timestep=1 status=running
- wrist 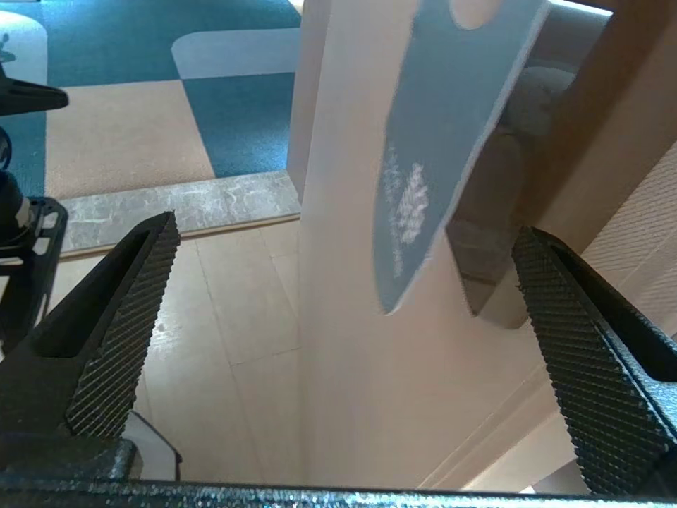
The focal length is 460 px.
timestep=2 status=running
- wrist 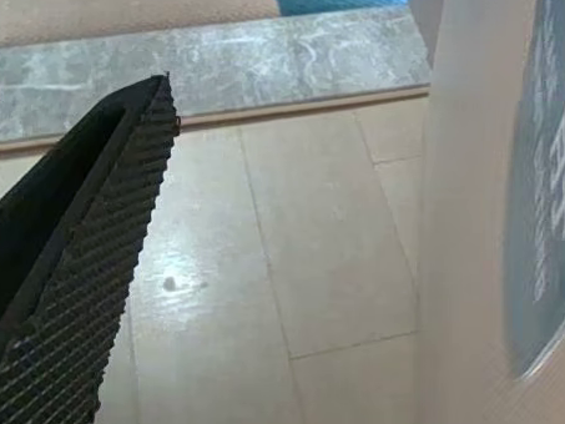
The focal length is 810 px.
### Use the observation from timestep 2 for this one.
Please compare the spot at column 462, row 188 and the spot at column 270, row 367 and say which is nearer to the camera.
The spot at column 462, row 188.

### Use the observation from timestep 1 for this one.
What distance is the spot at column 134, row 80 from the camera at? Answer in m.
About 1.90m.

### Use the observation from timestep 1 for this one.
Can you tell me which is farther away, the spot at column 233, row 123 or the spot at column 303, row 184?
The spot at column 233, row 123.

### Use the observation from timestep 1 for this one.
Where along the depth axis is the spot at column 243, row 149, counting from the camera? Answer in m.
About 1.68m.

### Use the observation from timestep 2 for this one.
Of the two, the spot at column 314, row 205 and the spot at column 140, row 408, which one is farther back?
The spot at column 314, row 205.

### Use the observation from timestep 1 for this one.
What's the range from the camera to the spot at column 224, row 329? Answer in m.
About 1.16m.

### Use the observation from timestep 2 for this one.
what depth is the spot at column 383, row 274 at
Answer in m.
About 1.19m.

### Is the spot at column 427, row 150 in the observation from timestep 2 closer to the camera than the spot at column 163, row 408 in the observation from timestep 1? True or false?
False.

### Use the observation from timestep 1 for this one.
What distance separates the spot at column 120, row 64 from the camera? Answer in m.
About 1.97m.

